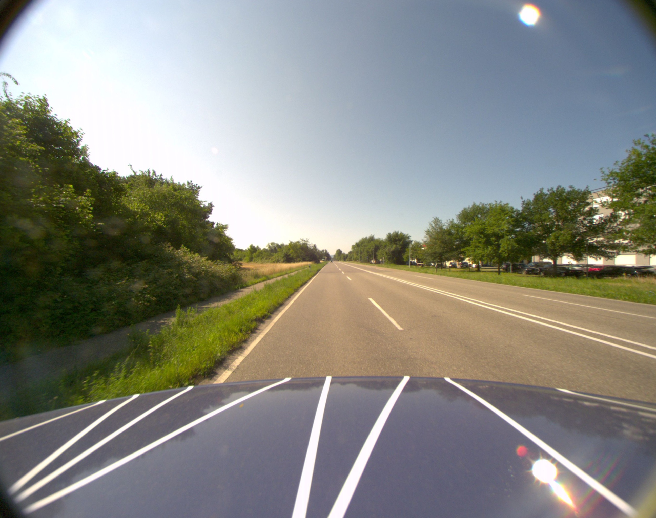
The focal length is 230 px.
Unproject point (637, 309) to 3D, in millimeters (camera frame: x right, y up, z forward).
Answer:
(11052, -1710, 8265)

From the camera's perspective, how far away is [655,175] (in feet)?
43.5

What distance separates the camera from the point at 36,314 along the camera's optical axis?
4.67 metres

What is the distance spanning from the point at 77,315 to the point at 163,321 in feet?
6.45

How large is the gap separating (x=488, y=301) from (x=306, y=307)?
703 centimetres

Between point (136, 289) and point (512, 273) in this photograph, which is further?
point (512, 273)

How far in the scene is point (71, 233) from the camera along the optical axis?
6442mm

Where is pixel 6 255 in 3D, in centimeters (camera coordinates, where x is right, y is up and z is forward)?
(-612, 11, 438)

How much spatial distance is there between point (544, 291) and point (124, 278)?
19.6 meters

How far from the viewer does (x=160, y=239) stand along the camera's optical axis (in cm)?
1751

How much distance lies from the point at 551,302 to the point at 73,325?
15429 millimetres

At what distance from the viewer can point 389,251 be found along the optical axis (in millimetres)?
70081

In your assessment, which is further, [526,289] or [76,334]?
[526,289]

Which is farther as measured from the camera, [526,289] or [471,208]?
[471,208]

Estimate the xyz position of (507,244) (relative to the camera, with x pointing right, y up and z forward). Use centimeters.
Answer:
(1954, 181, 2527)

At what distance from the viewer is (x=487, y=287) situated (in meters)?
14.1

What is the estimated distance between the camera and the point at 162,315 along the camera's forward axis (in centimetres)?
756

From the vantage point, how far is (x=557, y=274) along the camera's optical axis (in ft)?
91.3

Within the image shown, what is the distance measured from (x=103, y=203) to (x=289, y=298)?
10261 millimetres

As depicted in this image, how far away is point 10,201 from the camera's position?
513cm

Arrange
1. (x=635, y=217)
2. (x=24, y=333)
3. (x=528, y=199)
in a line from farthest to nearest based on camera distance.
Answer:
1. (x=528, y=199)
2. (x=635, y=217)
3. (x=24, y=333)

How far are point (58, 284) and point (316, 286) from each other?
404 inches

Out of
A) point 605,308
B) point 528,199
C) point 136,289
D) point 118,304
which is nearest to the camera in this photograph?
point 118,304
